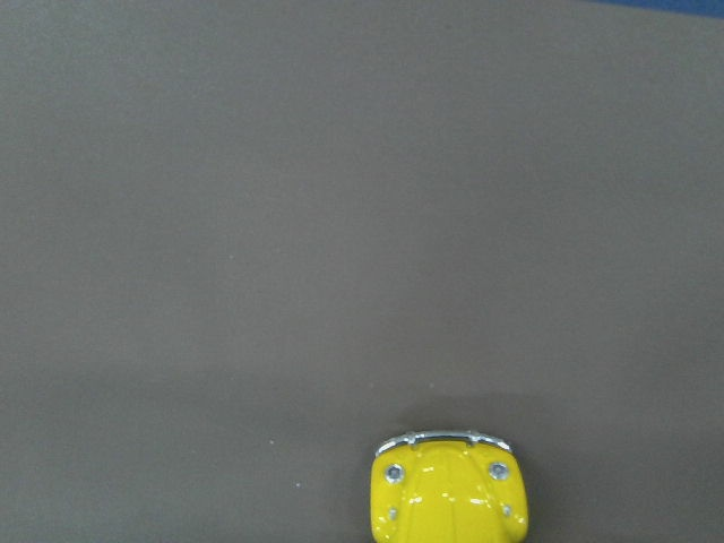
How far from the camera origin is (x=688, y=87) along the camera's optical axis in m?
0.16

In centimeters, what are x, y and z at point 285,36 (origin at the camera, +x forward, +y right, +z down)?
(16.0, -2.3, -7.2)

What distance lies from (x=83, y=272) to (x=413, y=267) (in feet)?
0.36

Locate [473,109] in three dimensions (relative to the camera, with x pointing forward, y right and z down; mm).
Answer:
(162, 34, -51)

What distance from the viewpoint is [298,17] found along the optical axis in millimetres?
160

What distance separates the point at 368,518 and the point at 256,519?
4.0 cm

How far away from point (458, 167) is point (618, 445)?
107 mm

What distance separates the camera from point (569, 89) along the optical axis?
0.16 m

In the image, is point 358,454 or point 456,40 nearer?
point 456,40

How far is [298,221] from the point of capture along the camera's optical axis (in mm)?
169

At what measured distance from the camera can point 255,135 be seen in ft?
0.54

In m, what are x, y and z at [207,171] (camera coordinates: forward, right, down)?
(0.168, -0.049, -0.033)

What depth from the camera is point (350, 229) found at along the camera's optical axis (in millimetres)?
169

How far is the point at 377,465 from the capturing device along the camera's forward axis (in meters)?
0.17

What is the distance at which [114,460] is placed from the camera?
18.4 cm

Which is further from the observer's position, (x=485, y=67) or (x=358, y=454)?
(x=358, y=454)

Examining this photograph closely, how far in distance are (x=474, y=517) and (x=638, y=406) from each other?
6.7 cm

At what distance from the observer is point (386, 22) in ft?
0.52

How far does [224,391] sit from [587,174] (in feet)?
0.45

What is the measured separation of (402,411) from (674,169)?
0.379 ft
